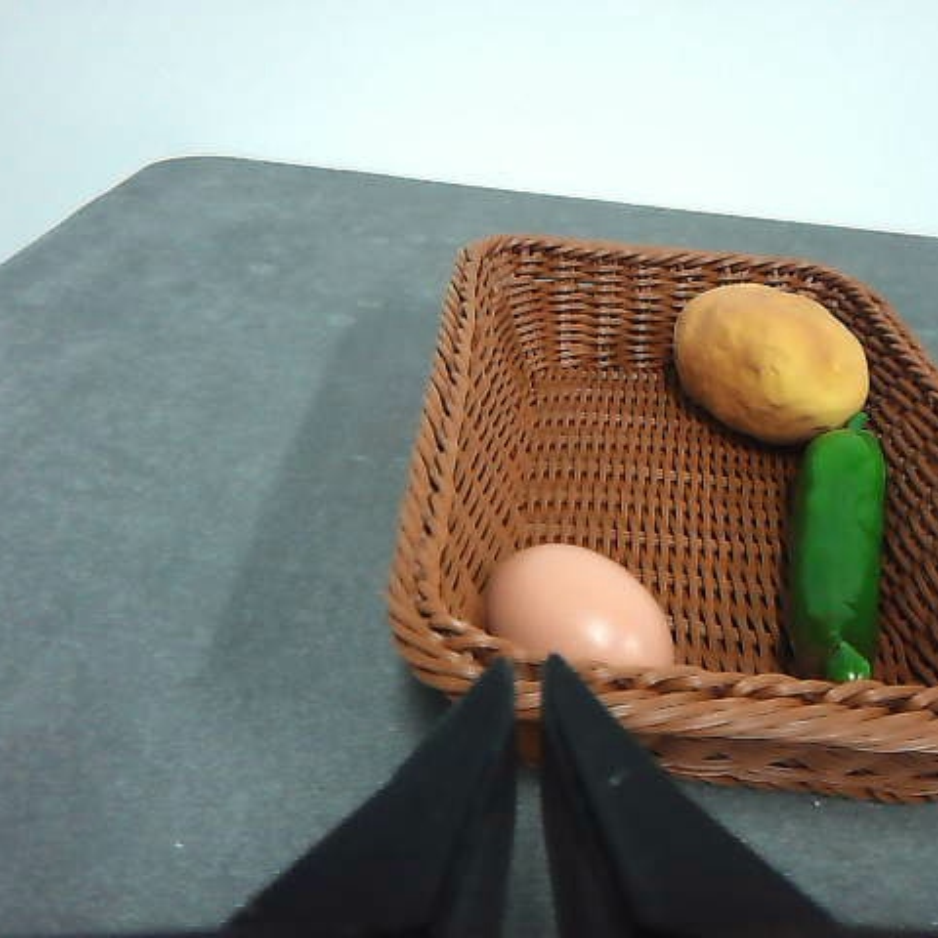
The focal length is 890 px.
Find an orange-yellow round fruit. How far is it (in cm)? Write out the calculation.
Pixel: (768, 360)
Opposite edges: (673, 341), (868, 390)
Size in the image = sqrt((868 - 673)^2 + (390 - 341)^2) = 201 px
Actual size: about 8.6 cm
Depth = focal length * actual size / size in the image = 890 * 8.6 / 201 = 38.1 cm
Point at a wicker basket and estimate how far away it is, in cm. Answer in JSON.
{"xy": [477, 391], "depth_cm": 32.0}
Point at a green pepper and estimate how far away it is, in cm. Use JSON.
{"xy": [837, 550], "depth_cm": 29.2}
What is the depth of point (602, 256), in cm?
42.8
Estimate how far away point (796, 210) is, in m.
0.720
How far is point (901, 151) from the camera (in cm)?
69.1
